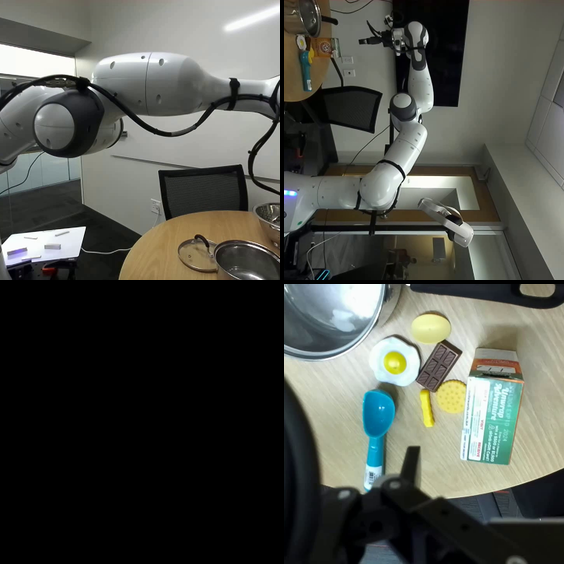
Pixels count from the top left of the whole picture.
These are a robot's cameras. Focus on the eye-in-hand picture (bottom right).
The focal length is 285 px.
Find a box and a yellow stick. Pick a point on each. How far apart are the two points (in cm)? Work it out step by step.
Box: at (491, 420), depth ≈ 26.9 cm
Yellow stick: at (426, 409), depth ≈ 39.6 cm
Gap in the image plane ≈ 7.1 cm
Depth gap = 39.6 - 26.9 = 12.7 cm
Straight-line distance = sqrt(gap in the image plane^2 + depth gap^2) = sqrt(7.1^2 + 12.7^2) = 14.5 cm
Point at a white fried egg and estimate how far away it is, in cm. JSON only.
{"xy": [395, 362], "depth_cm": 37.1}
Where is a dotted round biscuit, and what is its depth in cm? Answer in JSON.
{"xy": [451, 397], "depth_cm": 38.9}
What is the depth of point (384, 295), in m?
0.275
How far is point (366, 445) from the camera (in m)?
0.450
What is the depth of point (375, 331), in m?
0.368
